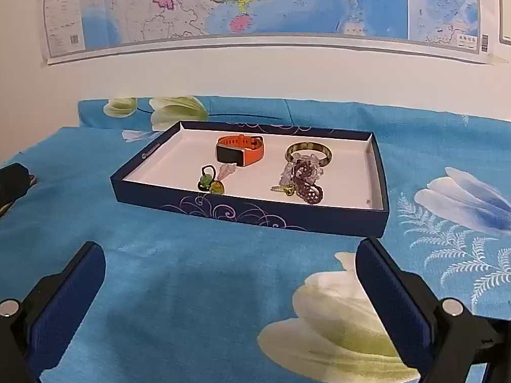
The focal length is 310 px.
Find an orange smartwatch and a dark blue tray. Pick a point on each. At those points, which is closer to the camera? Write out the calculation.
Orange smartwatch: pixel (240, 149), depth ≈ 39.4 cm
Dark blue tray: pixel (247, 212), depth ≈ 29.4 cm
Depths: 29.4 < 39.4
Closer: dark blue tray
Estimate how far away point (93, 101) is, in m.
0.642
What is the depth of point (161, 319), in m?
0.205
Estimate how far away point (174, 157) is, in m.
0.444
